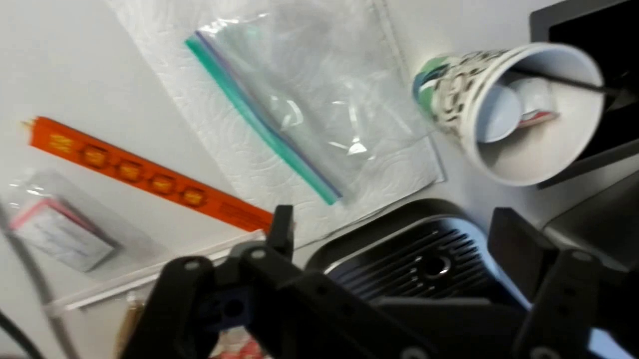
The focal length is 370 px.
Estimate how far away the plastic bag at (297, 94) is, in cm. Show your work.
Physical size ~ 12.8 cm
Opposite edges: (254, 128), (377, 34)
Size in pixels = sqrt((377 - 254)**2 + (128 - 34)**2) = 155 px
Depth = focal length * physical size / size in pixels = 370 * 12.8 / 155 = 30.6 cm
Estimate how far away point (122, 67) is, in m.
0.28
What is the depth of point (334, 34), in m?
0.29
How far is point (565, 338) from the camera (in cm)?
7.3
